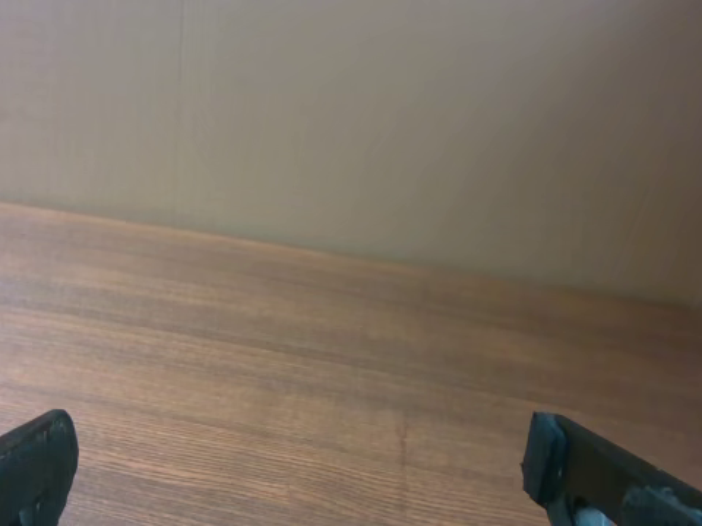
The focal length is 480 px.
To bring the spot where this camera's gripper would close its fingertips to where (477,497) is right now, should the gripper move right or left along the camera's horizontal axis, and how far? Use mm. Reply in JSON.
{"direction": "right", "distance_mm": 91}

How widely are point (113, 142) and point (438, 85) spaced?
408 mm

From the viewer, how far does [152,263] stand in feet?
1.718

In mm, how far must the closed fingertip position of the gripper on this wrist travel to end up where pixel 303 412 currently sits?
276

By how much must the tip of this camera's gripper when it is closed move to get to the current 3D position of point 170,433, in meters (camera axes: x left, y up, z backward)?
(0.115, -0.082, -0.220)

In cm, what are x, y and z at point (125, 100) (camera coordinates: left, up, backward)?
(27.9, 20.1, -56.0)

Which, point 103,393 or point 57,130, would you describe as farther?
point 57,130

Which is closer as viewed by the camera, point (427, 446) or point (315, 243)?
point (427, 446)

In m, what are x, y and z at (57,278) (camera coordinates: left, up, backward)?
(0.302, -0.016, -0.461)

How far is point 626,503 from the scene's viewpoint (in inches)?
2.86

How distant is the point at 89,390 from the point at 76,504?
9.7 centimetres

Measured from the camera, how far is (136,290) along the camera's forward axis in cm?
46.7

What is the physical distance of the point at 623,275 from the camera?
652mm

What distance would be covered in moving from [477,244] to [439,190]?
91 mm

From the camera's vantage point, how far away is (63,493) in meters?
0.086

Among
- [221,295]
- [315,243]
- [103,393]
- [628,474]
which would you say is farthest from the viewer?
[315,243]

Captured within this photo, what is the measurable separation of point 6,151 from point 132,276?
291mm

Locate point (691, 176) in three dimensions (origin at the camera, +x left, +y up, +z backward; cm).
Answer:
(-40.2, 10.4, -59.7)

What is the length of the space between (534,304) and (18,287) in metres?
0.567

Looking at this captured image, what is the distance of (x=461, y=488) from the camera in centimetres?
32.1

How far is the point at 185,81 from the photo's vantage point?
55.1 cm

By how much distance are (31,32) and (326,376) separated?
531mm

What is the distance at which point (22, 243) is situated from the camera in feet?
1.685

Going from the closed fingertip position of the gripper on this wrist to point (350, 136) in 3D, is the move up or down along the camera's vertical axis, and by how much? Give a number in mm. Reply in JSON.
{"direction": "up", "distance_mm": 189}

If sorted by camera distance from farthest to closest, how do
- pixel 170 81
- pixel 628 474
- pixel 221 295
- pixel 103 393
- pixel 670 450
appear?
pixel 170 81
pixel 221 295
pixel 670 450
pixel 103 393
pixel 628 474

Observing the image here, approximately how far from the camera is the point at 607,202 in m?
0.612

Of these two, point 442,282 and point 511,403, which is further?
point 442,282
